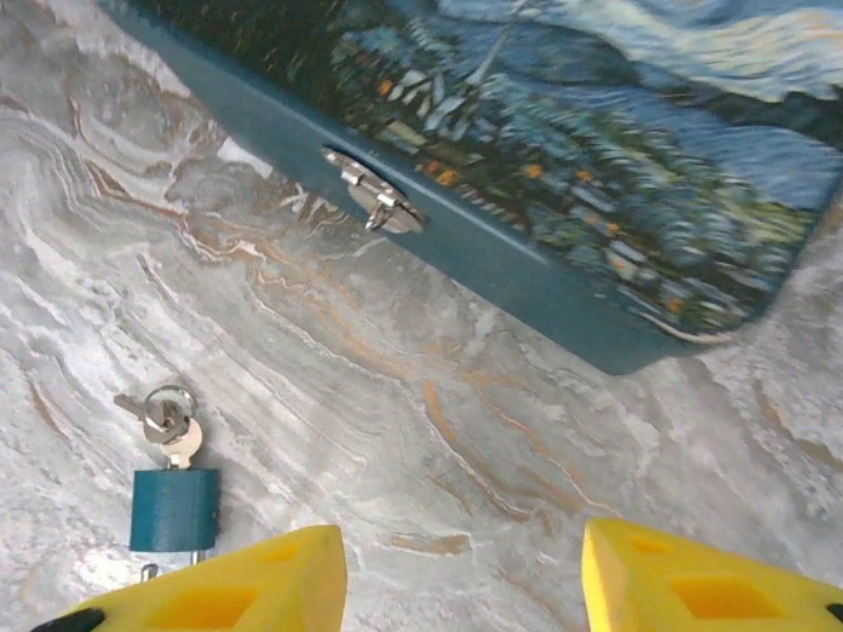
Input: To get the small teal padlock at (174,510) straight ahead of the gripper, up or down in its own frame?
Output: down
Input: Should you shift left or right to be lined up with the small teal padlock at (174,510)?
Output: left
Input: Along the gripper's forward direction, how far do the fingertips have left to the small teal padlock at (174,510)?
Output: 2.4 inches
